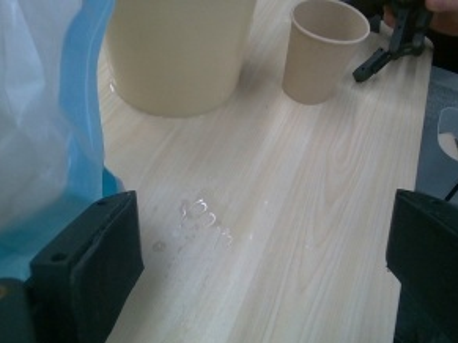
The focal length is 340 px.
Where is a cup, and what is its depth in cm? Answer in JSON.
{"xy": [329, 30], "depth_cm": 35.1}
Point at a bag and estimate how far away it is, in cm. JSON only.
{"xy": [2, 173], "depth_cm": 9.5}
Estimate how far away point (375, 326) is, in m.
0.25
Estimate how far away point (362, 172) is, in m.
0.32
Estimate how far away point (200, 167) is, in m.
0.30
